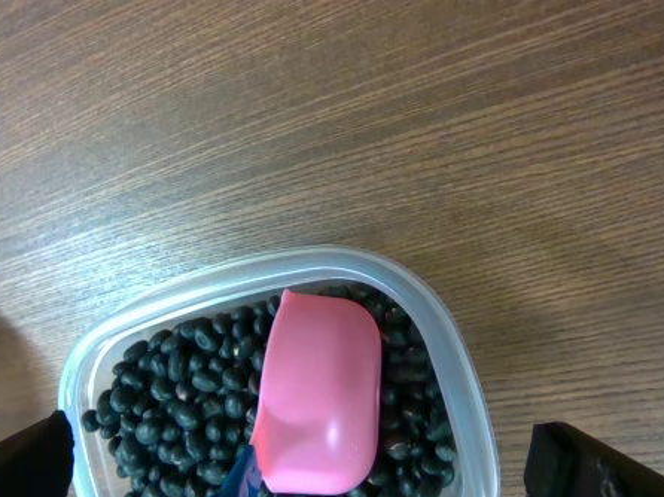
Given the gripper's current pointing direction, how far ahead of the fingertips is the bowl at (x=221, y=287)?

The bowl at (x=221, y=287): 8.0 centimetres.

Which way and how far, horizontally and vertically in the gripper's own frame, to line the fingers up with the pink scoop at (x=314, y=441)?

Shift 0.2 centimetres right and 4.5 centimetres down.

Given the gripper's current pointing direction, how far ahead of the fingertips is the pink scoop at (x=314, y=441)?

The pink scoop at (x=314, y=441): 4.7 centimetres.

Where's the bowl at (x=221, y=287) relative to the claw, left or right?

Pretty sure it's left.

